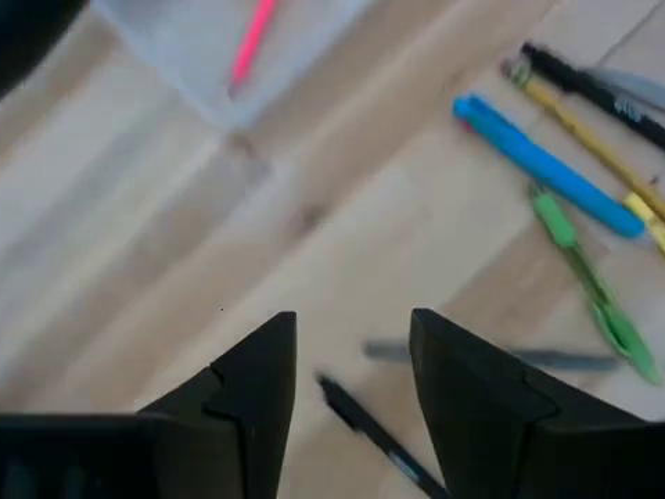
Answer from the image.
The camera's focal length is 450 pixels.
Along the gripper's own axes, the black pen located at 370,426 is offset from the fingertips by 2.4 cm right, 13.8 cm down and 12.7 cm forward.
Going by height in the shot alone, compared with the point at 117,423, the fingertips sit higher.
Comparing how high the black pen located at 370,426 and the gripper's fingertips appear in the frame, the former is lower.
